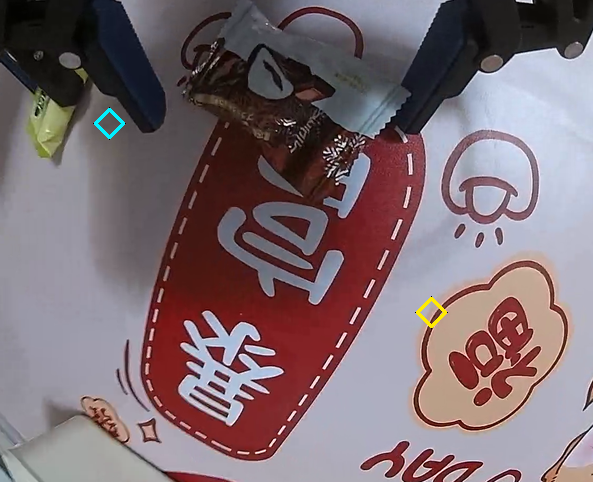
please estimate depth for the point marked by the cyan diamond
~144 millimetres
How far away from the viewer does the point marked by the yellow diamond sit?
~126 millimetres
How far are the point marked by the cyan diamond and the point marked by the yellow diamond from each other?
~183 millimetres
